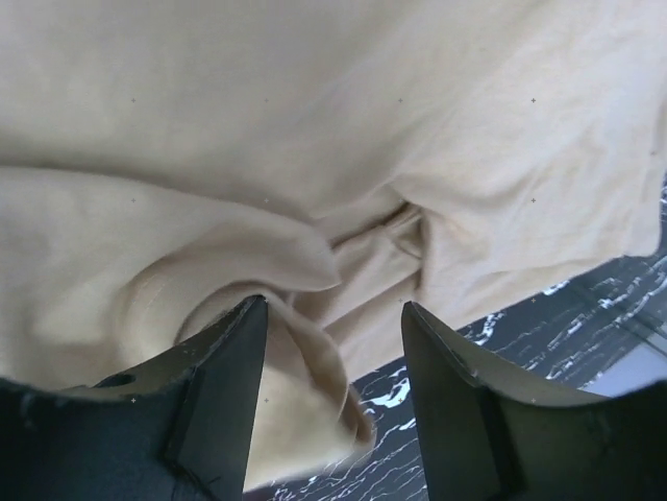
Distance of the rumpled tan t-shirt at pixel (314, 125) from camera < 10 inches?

yes

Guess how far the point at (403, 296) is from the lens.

around 8.6 inches

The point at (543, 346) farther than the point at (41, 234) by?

around 9.7 inches

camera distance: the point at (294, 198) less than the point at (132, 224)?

no

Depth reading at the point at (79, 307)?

around 5.4 inches

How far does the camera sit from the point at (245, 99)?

around 5.5 inches

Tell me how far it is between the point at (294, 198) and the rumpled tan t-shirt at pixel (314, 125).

around 1.2 inches

